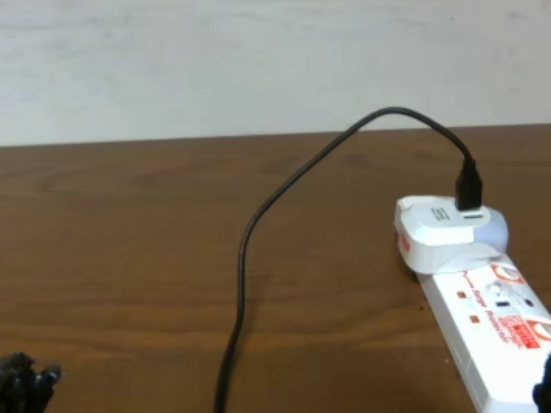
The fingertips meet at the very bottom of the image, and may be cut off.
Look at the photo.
* **sideways move to the white adapter @ (x=500, y=330):** 13.1 cm right
* **the white adapter @ (x=500, y=330) approach depth from the jaw tips:** 16.9 cm
